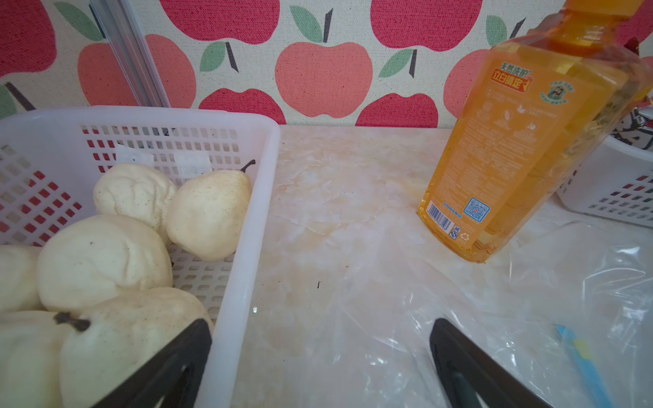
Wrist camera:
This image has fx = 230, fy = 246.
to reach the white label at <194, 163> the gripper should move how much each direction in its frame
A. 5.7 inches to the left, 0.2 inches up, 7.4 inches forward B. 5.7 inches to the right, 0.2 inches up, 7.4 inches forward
A
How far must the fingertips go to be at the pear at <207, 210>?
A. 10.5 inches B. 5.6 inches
B
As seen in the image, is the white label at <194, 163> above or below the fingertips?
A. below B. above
B
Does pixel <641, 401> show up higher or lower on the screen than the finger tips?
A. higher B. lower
B
